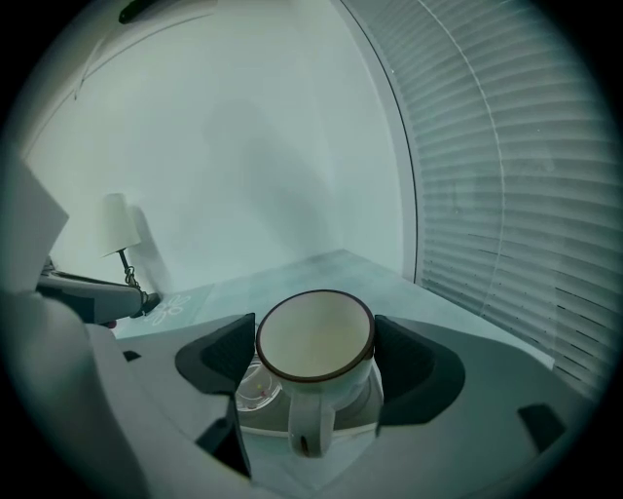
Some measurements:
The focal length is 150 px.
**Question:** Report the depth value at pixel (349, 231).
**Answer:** 18.6 inches

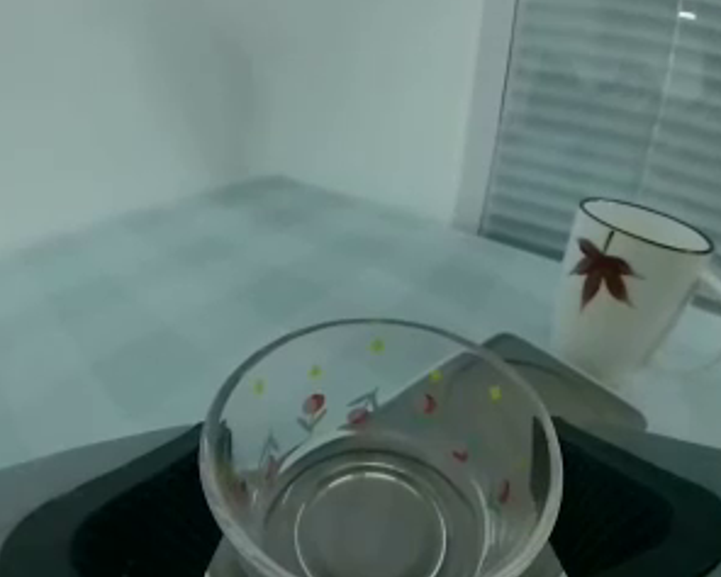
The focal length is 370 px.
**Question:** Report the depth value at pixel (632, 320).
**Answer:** 6.2 inches

